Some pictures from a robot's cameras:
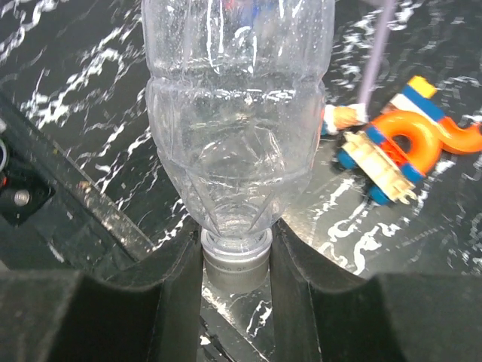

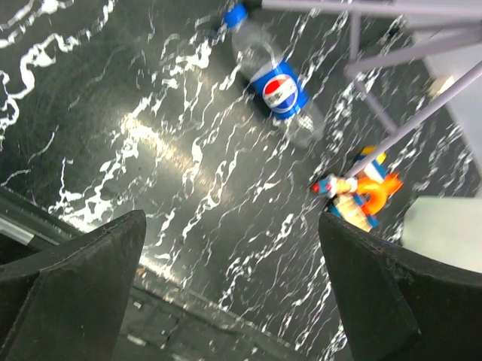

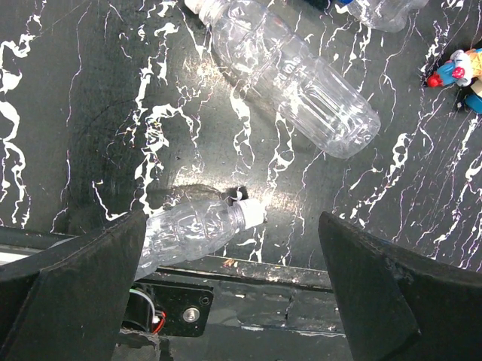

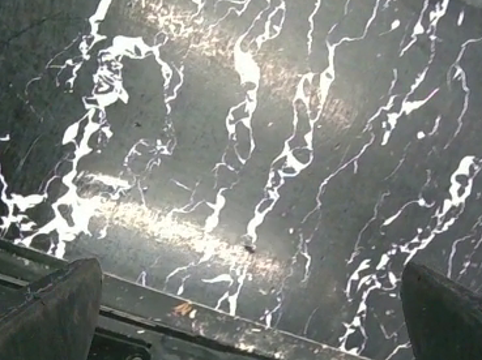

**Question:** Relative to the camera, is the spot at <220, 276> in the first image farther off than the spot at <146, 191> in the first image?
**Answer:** no

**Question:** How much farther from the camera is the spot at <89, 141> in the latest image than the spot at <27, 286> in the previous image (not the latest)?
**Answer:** 28.0 cm

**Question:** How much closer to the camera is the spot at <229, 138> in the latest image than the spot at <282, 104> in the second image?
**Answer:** 7.3 cm

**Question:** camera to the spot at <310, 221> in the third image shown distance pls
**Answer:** approximately 37.1 cm

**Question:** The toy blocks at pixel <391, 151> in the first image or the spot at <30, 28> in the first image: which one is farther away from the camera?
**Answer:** the spot at <30, 28> in the first image

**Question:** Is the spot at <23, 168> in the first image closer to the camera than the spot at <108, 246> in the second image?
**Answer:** no

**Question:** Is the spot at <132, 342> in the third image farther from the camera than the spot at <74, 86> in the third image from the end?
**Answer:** no

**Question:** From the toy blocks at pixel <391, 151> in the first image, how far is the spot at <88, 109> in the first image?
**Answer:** approximately 42.8 cm

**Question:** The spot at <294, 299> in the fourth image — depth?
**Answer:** approximately 41.6 cm

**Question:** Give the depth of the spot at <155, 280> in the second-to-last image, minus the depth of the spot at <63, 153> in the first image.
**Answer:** -6.7 cm

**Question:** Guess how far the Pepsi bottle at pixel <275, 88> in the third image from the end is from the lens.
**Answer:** approximately 43.2 cm

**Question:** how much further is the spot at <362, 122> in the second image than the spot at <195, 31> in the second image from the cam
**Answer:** approximately 18.8 cm

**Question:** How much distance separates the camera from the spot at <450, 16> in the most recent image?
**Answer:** approximately 40.1 cm

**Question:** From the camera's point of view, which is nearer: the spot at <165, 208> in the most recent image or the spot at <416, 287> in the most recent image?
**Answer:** the spot at <416, 287> in the most recent image

